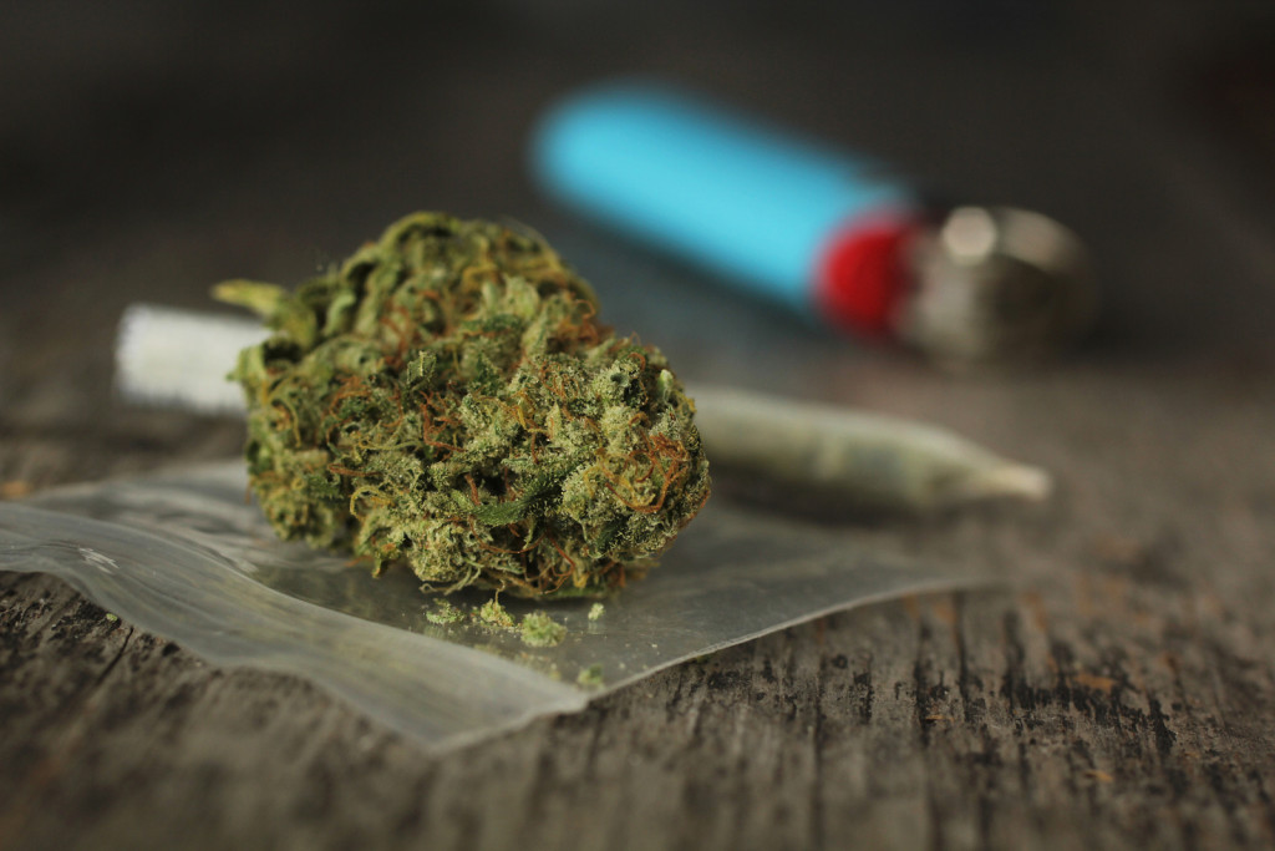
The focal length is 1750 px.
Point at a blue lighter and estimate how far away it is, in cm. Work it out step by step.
Pixel: (812, 224)
Endpoints: (541, 128), (1083, 320)
Size in pixels = sqrt((1083 - 541)^2 + (320 - 128)^2) = 575 px
Physical size ≈ 7.2 cm
Depth = focal length * physical size / size in pixels = 1750 * 7.2 / 575 = 21.9 cm
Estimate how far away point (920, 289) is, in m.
0.210
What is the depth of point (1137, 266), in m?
0.253
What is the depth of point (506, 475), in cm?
14.2
